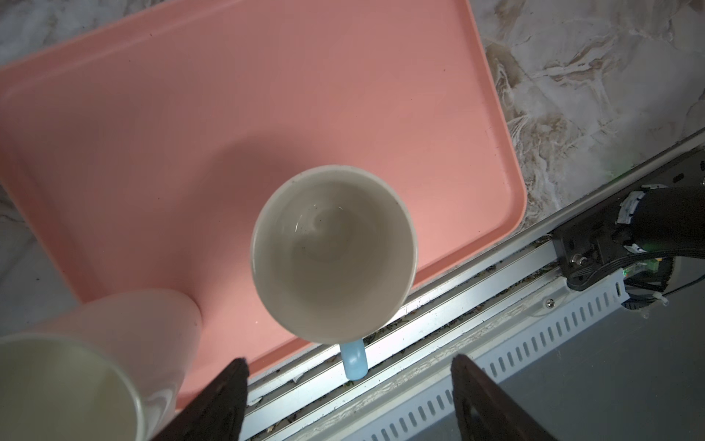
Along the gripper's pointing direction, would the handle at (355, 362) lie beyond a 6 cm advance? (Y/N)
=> N
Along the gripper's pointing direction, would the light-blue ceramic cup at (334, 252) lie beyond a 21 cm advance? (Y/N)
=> N
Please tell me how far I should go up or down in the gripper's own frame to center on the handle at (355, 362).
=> down by 3.5 cm
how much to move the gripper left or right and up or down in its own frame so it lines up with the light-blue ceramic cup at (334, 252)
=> left by 1.0 cm and down by 2.8 cm
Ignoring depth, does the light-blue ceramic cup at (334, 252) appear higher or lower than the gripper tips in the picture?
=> higher
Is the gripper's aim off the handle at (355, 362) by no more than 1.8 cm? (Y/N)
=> N
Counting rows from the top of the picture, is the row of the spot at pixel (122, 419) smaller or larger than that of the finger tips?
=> larger
